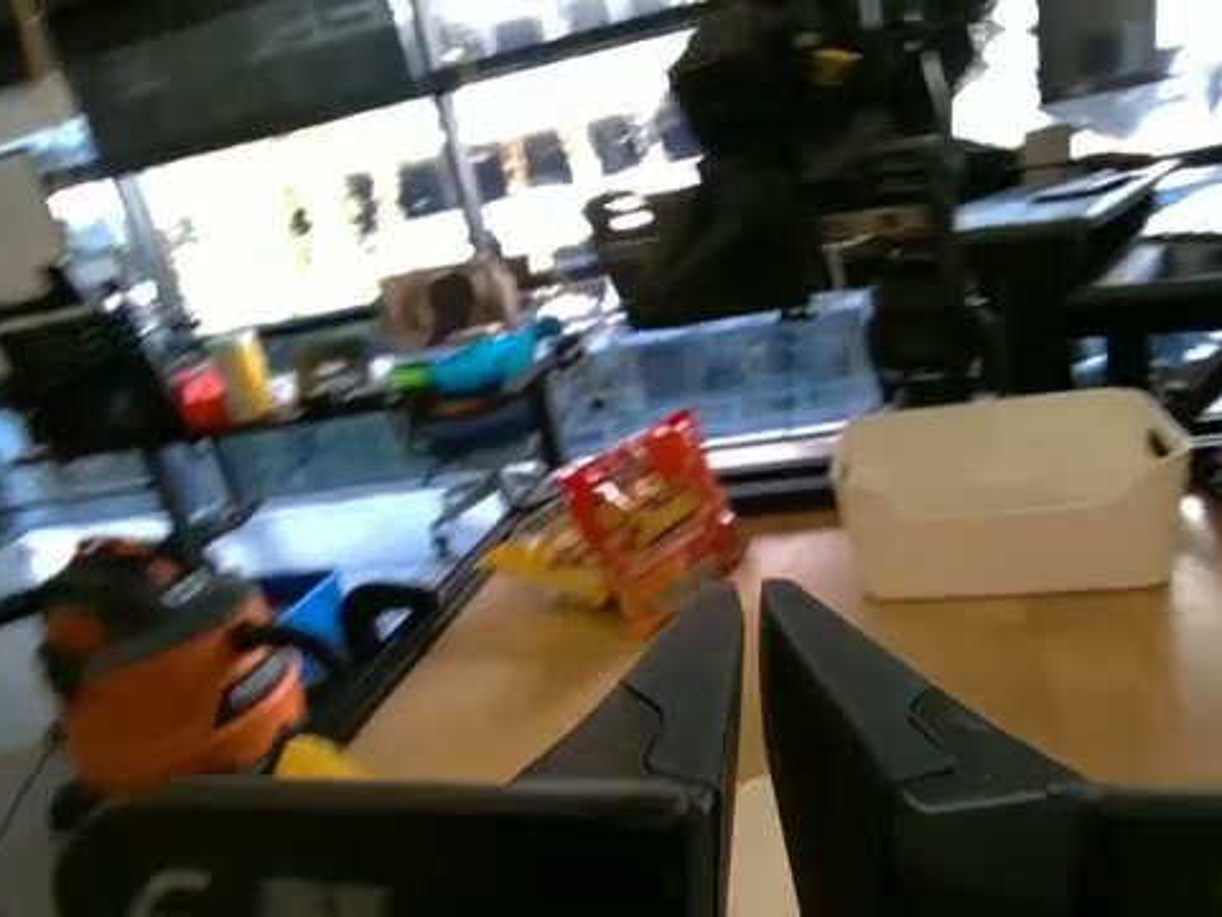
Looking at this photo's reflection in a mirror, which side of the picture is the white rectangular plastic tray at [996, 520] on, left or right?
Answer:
left
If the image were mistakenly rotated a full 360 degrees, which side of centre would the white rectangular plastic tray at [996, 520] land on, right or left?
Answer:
right
